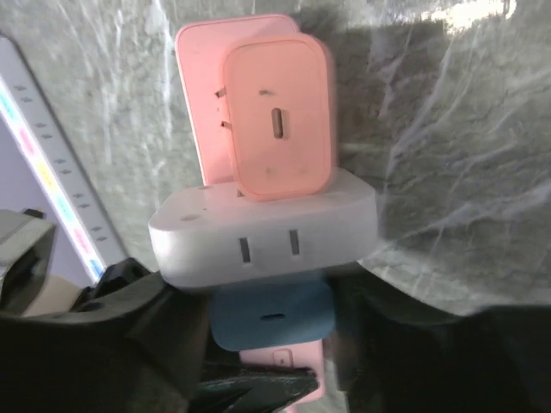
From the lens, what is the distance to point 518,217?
0.111 metres

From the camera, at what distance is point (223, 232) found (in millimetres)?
86

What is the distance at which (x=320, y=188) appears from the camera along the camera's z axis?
0.095 metres

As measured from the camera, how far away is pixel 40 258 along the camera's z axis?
14.6cm

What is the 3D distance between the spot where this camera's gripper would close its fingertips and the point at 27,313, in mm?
113

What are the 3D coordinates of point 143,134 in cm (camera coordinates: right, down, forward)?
(-10.6, -5.3, 25.7)

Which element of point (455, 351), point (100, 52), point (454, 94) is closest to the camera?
point (455, 351)

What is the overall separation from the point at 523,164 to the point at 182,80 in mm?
116

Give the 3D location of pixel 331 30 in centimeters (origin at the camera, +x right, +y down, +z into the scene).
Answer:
(1.9, -6.6, 12.7)

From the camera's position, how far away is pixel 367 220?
0.293 feet

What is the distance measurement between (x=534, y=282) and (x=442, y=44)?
0.284ft

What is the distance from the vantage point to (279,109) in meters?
0.088

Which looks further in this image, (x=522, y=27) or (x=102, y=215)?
(x=102, y=215)

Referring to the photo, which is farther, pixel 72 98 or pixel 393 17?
pixel 72 98

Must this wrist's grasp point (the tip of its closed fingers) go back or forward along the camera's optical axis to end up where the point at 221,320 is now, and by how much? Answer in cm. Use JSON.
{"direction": "back", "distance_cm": 4.1}

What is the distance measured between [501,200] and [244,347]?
0.327 feet

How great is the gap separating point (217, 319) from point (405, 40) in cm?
11.1

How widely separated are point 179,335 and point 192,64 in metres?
0.088

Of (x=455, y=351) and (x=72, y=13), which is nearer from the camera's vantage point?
(x=455, y=351)

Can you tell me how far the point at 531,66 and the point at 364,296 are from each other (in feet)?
0.261

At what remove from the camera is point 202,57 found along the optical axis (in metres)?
0.116

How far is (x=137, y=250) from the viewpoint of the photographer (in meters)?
0.375

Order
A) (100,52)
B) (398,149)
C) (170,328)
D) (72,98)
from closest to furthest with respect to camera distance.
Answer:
1. (170,328)
2. (398,149)
3. (100,52)
4. (72,98)

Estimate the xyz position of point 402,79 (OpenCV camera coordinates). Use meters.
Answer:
(0.042, -0.044, 0.118)

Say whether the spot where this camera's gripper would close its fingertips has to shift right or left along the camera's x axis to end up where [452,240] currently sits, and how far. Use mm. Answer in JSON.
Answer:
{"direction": "right", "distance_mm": 71}

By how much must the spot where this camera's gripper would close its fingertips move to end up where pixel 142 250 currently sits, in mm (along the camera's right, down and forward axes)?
(-145, 31, 215)

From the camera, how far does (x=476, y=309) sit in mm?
135
